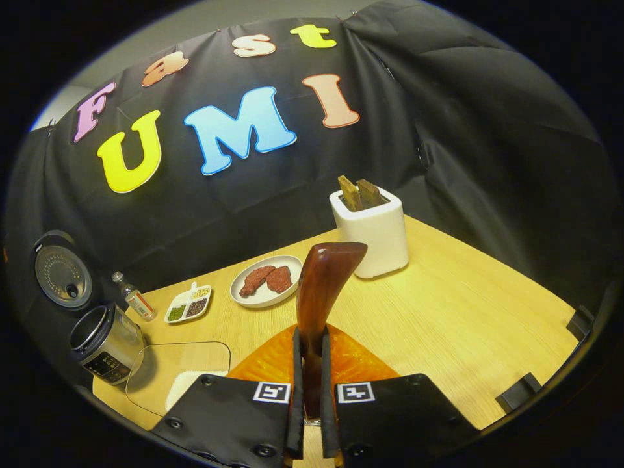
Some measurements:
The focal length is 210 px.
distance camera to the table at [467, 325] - 8.6 inches
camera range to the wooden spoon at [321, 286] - 4.1 inches
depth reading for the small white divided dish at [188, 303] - 19.7 inches
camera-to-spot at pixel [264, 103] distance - 24.2 inches
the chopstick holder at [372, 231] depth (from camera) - 14.3 inches
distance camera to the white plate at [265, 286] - 20.1 inches
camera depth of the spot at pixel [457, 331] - 8.6 inches
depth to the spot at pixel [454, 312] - 10.0 inches
